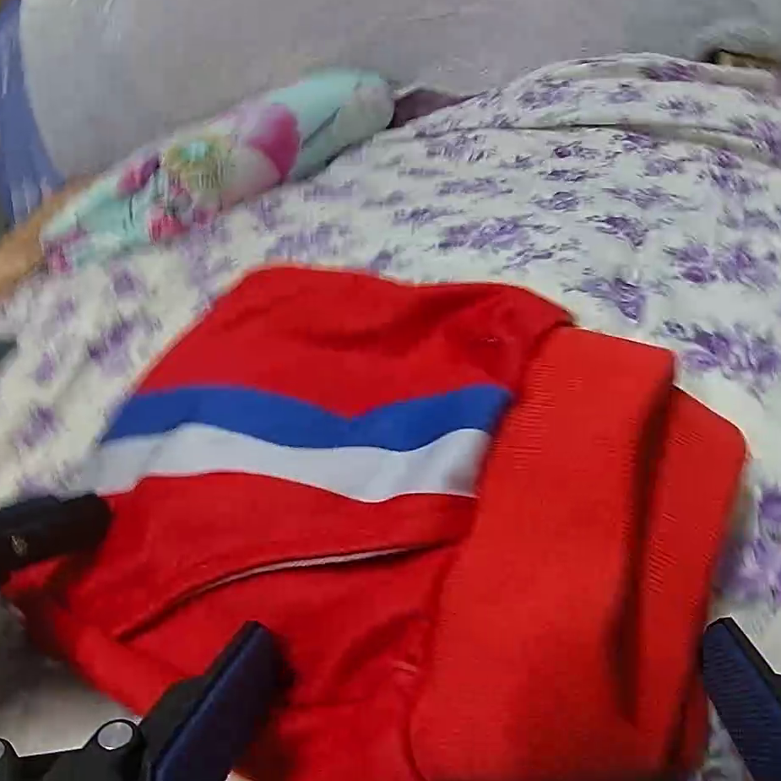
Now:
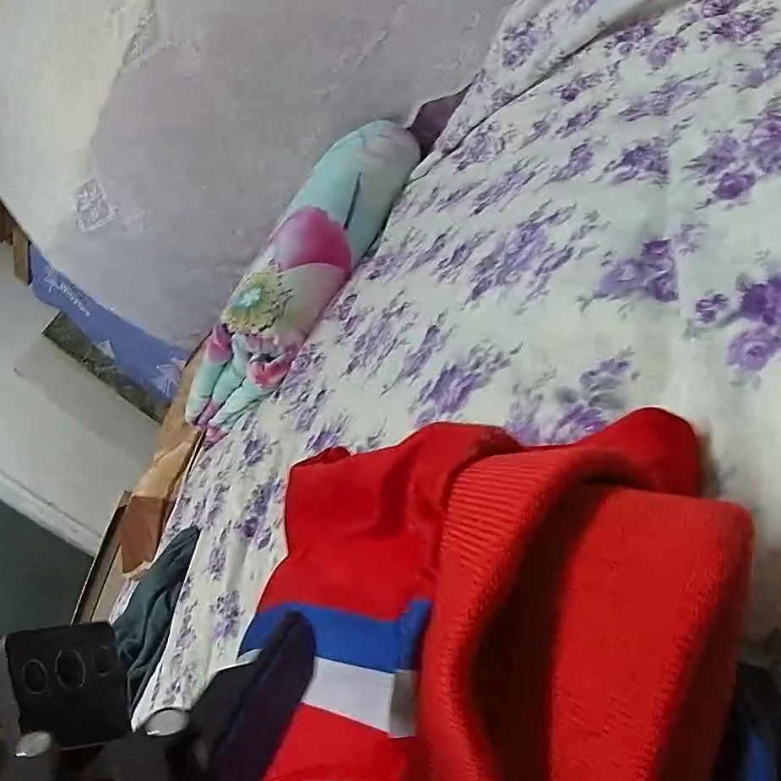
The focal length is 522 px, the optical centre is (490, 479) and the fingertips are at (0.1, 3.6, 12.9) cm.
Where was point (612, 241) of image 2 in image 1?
[591, 263]
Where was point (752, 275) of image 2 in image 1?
[702, 326]
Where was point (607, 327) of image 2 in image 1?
[586, 310]
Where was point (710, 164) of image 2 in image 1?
[681, 256]
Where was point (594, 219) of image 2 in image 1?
[577, 244]
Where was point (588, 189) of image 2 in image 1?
[572, 223]
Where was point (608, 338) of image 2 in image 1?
[586, 316]
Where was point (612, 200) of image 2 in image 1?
[594, 239]
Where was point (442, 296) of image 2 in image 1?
[398, 236]
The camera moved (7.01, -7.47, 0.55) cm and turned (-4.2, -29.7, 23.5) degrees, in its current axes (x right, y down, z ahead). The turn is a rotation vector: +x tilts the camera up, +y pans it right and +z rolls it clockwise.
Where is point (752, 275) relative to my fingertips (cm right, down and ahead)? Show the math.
Match in image 1: (702, 326)
Lens distortion: large, but it has little effect on this depth
Without the rotation = (702, 326) rotated by (4.2, 29.7, -23.5) degrees = (1007, 27)
Disparity in x = 1007 − 752 = 255 px
Pixels from centre = 1007 − 490 = 517 px
Depth = (focal length × move right − pixels from centre × move ahead) / disparity = (522 × 7.01 − 517 × 0.55) / 255 = (3659.22 − 284.35) / 255 = 3374.87 / 255 = 13.2 cm
Right of the camera ≈ 7.7 cm
Down from the camera ≈ -6.1 cm
From the fingertips = (right, down, depth) − fingertips = (7.7, -6.1, 13.2) − (0.1, 3.6, 12.9) = (7.6, -9.7, 0.3) cm
Is that point where the fingertips would close? no
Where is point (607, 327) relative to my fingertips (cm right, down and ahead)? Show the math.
Match in image 1: (586, 310)
Lens distortion: small
Without the rotation = (586, 310) rotated by (4.2, 29.7, -23.5) degrees = (810, 125)
Disparity in x = 810 − 607 = 203 px
Pixels from centre = 810 − 490 = 320 px
Depth = (focal length × move right − pixels from centre × move ahead) / disparity = (522 × 7.01 − 320 × 0.55) / 203 = (3659.22 − 176) / 203 = 3483.22 / 203 = 17.2 cm
Right of the camera ≈ 4.0 cm
Down from the camera ≈ -5.2 cm
From the fingertips = (right, down, depth) − fingertips = (4.0, -5.2, 17.2) − (0.1, 3.6, 12.9) = (3.9, -8.8, 4.3) cm
Is that point where the fingertips would close? no
